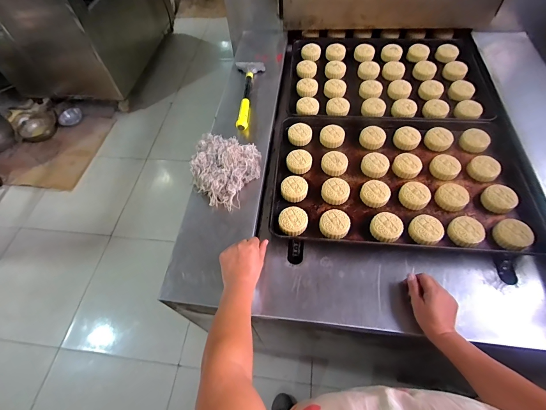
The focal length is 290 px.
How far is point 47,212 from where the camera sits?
177.4cm

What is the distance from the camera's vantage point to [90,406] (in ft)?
4.403

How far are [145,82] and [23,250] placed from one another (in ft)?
5.022

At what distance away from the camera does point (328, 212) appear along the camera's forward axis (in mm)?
673

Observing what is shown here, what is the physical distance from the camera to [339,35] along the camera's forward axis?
108.3cm

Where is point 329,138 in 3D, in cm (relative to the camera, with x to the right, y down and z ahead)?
(15.7, -18.4, 80.4)

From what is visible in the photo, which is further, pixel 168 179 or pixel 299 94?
pixel 168 179

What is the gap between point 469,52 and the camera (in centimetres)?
96.9

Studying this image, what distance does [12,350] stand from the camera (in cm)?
134.8

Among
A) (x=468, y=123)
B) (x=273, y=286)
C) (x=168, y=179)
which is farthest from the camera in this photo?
(x=168, y=179)

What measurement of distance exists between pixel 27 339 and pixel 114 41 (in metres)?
1.882

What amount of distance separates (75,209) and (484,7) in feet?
7.160

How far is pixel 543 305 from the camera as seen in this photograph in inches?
23.80

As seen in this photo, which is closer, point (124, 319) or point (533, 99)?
point (533, 99)

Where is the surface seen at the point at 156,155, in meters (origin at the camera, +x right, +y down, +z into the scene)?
(-0.815, -0.344, 2.002)

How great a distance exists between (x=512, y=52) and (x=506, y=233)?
28.80 inches

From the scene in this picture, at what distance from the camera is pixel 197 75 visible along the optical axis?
7.924ft

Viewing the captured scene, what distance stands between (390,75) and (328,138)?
0.373 meters

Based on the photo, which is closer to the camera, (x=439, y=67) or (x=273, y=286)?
(x=273, y=286)

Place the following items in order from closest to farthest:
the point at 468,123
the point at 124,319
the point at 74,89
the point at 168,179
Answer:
the point at 468,123, the point at 124,319, the point at 168,179, the point at 74,89

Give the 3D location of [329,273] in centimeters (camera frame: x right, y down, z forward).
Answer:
(12.6, 15.3, 64.7)

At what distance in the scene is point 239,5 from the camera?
1009 mm

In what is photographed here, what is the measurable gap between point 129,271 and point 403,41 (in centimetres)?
157.9
